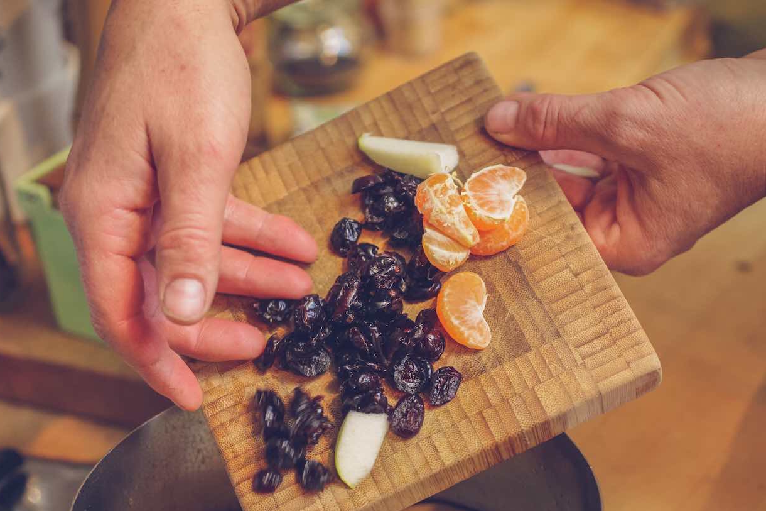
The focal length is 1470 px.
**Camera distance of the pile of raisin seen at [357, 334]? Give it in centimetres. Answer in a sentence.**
Relative to the camera, the pile of raisin seen at [357, 334] sits at a depth of 70.1 centimetres.

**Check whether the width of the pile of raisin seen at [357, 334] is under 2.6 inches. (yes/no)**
No

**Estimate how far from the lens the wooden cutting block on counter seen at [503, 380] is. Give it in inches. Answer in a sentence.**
The distance from the camera to the wooden cutting block on counter seen at [503, 380] is 27.0 inches.

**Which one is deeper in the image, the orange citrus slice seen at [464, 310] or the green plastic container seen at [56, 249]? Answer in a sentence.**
Comparing the green plastic container seen at [56, 249] with the orange citrus slice seen at [464, 310], the object at greater depth is the green plastic container.

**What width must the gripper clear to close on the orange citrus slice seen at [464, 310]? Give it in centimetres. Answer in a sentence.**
The breadth of the orange citrus slice seen at [464, 310] is about 2.3 centimetres.

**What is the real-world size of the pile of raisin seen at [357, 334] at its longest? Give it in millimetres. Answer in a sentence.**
Along its longest axis, the pile of raisin seen at [357, 334] measures 156 millimetres.

